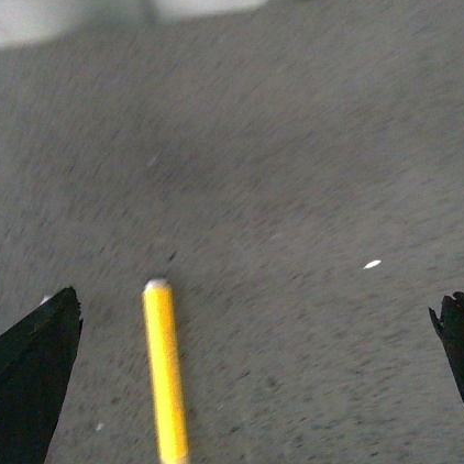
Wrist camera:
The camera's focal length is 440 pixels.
**Question:** How distant is the yellow marker from the gripper fingertips?
**Answer:** 15.3 cm.

